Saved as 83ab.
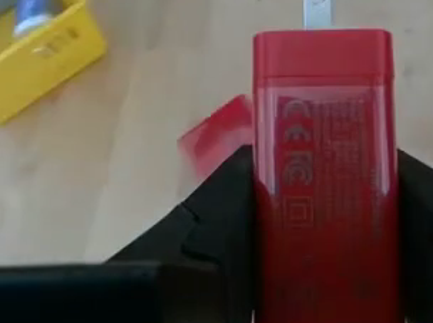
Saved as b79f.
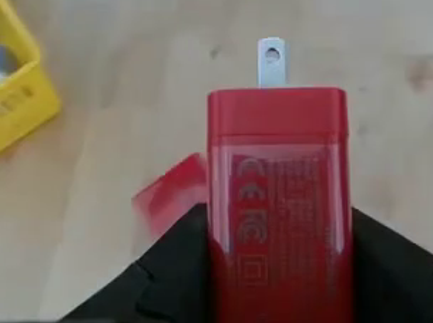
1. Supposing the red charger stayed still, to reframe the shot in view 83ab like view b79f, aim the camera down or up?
Up
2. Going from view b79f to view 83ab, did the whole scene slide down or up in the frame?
Up
